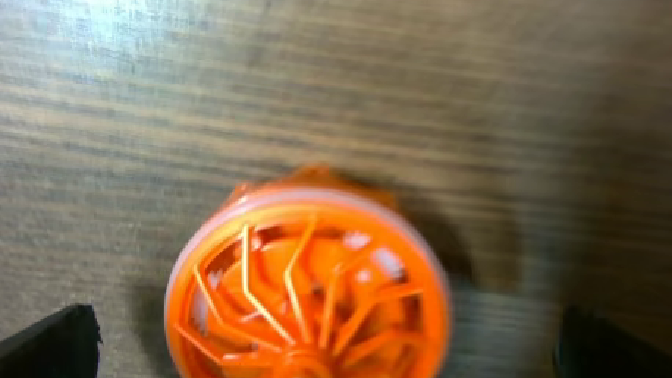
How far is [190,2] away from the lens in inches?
3.64

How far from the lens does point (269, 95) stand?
98mm

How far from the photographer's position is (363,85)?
97 millimetres

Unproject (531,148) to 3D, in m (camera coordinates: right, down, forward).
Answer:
(0.042, -0.009, 0.101)

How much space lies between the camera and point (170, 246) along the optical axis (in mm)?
108

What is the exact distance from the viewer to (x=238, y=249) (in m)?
0.09

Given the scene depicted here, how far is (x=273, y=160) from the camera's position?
102mm

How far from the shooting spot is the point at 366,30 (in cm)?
9.4

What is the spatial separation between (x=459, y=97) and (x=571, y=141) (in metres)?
0.03

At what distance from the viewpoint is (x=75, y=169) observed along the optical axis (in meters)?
0.10

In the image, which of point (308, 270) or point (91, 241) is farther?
point (91, 241)

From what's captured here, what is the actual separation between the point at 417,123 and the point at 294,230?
0.119ft

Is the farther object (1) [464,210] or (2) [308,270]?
(1) [464,210]

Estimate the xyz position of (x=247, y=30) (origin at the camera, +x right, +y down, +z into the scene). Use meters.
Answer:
(-0.018, -0.032, 0.094)

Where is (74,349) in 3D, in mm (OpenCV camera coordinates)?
(-48, 29, 88)

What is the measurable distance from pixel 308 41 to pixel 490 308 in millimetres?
73

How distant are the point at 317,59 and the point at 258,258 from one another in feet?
0.14

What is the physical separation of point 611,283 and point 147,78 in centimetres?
11.2

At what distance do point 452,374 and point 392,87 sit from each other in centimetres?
7.0

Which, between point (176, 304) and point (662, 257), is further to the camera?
point (662, 257)

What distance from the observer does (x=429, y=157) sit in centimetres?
10.2
